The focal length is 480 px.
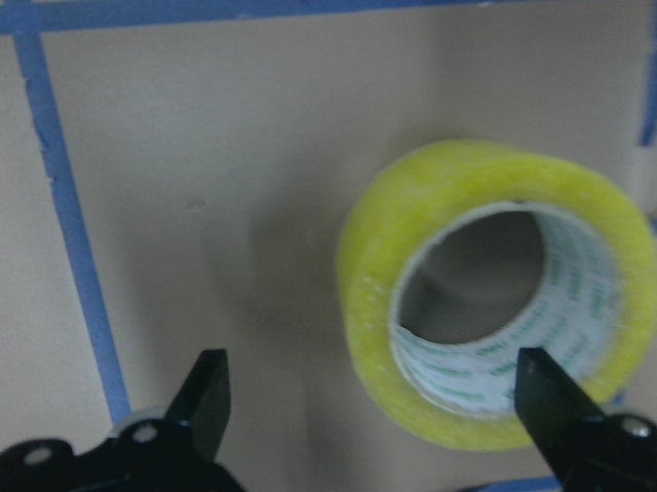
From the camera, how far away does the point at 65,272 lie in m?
0.202

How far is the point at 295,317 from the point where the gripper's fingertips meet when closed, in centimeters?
6.5

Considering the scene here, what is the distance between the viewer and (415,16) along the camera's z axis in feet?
0.592

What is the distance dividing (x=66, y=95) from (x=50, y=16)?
0.027m

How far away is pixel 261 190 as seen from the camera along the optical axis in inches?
7.75

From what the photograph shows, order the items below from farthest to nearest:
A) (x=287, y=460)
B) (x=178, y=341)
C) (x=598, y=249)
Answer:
(x=287, y=460) → (x=178, y=341) → (x=598, y=249)

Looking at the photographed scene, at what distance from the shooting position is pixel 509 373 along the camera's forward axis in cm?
19.9

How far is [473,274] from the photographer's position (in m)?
0.214

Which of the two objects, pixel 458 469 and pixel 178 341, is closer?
pixel 178 341

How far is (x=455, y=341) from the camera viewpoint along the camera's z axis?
22.5 centimetres

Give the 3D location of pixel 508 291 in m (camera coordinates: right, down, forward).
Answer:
(0.078, 0.022, 0.218)

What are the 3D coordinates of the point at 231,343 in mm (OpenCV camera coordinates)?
(-48, 45, 218)

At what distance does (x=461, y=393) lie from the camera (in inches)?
7.34

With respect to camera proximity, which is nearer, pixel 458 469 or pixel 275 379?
pixel 275 379

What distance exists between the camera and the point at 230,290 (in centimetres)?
21.0

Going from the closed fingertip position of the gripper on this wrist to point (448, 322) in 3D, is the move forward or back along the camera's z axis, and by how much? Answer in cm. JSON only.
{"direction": "forward", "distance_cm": 6.2}

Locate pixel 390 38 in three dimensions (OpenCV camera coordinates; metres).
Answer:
(0.020, -0.078, 0.182)

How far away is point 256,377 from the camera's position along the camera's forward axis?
0.736ft

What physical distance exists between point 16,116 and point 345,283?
140 millimetres

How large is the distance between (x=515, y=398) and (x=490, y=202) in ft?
0.199

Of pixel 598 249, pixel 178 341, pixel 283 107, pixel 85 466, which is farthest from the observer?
pixel 178 341

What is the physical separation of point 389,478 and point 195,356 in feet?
0.392

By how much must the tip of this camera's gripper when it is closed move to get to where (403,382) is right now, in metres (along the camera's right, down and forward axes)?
(0.012, 0.011, 0.012)

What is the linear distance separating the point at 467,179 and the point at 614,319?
0.260 feet

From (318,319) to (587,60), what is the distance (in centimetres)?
15.4

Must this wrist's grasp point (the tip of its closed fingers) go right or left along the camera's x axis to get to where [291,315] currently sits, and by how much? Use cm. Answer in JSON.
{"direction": "left", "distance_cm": 3.2}

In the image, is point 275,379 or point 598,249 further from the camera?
point 275,379
